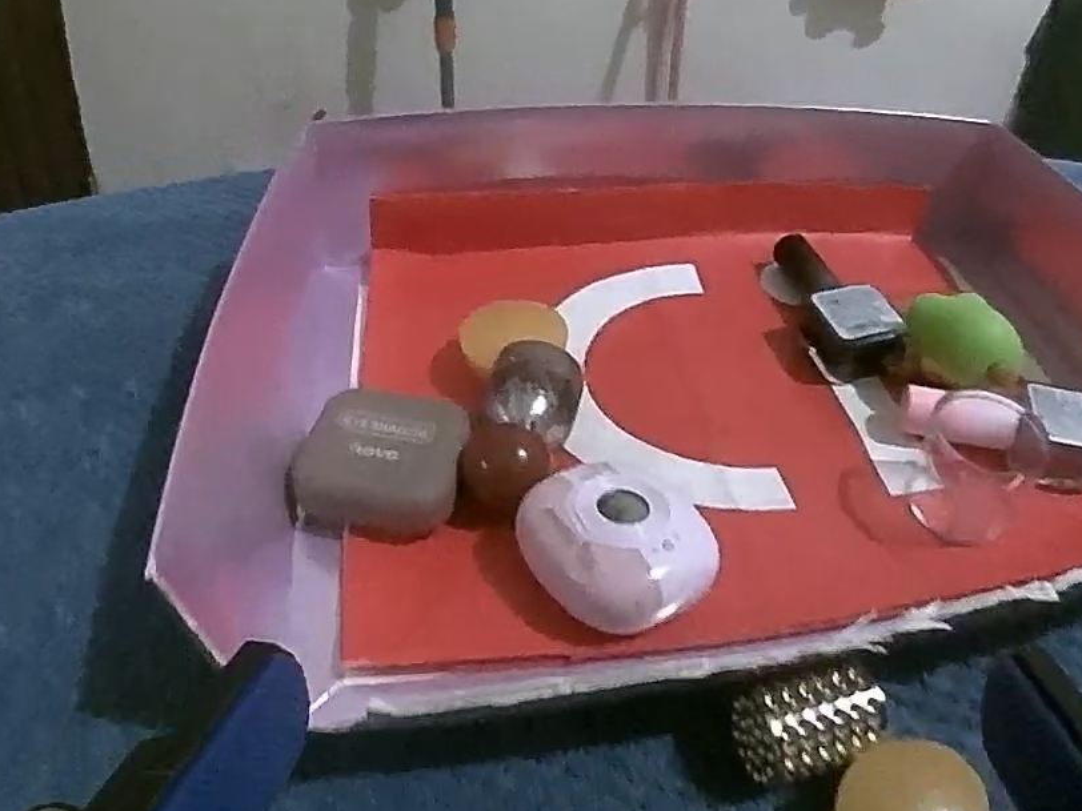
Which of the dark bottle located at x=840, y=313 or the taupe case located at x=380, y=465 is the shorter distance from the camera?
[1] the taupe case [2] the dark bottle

1

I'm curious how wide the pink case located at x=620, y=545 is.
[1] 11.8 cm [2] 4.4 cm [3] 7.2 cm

2

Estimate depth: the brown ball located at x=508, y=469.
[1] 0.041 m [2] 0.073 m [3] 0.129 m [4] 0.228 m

4

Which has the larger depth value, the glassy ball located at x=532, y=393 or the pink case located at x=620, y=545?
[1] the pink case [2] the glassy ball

2

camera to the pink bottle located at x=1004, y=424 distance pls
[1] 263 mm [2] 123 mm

1

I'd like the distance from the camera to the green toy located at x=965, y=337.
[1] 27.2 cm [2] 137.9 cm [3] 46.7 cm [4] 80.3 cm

1

